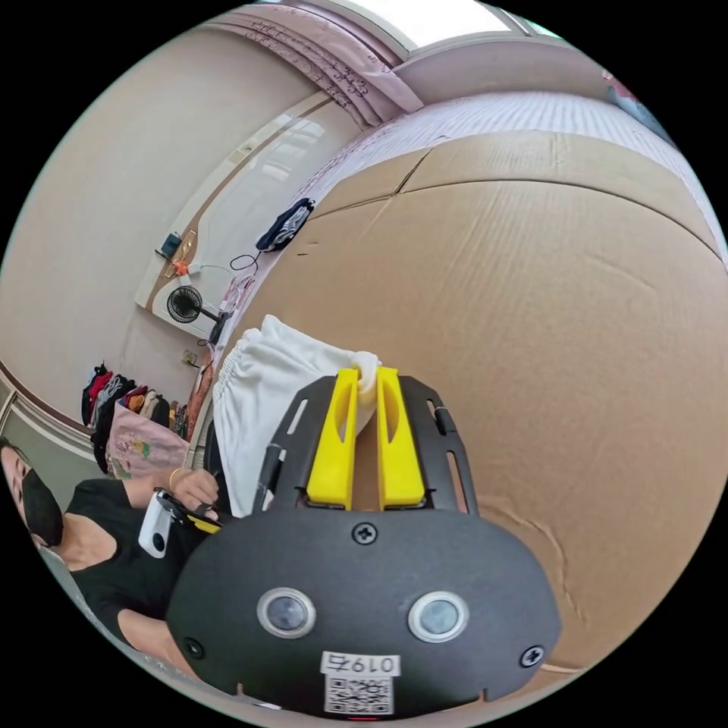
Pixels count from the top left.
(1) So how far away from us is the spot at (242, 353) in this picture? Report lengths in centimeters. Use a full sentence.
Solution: The spot at (242, 353) sits 70 cm from the camera.
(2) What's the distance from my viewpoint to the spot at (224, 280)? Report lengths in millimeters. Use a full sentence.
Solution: Measured from the camera, the spot at (224, 280) is 2158 mm away.
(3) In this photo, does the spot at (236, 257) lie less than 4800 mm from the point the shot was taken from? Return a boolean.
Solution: true
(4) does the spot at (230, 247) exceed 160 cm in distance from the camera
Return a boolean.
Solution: true
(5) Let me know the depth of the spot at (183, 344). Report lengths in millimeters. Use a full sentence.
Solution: The distance between the lens and the spot at (183, 344) is 2505 mm.
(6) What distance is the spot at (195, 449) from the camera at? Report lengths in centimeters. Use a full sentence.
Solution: Seen from the camera, the spot at (195, 449) lies at a depth of 224 cm.
